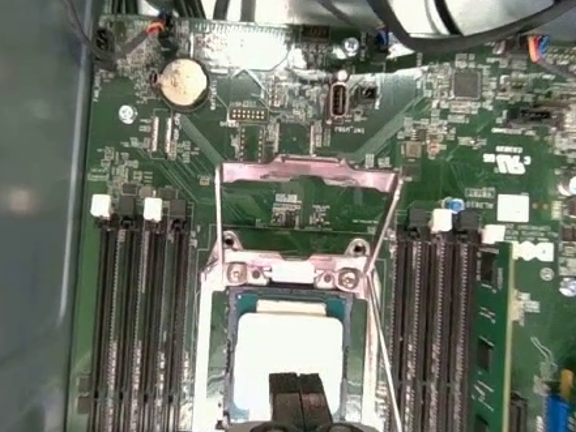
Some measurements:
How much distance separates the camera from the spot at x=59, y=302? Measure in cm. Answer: Approximately 20.6 cm.
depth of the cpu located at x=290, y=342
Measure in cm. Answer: Its depth is about 21.3 cm.
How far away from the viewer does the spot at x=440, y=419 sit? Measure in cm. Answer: The depth is 22.3 cm.
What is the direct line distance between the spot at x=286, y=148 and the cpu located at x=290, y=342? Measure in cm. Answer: It comes to 8.1 cm.
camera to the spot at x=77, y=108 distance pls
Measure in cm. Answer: The depth is 20.8 cm.
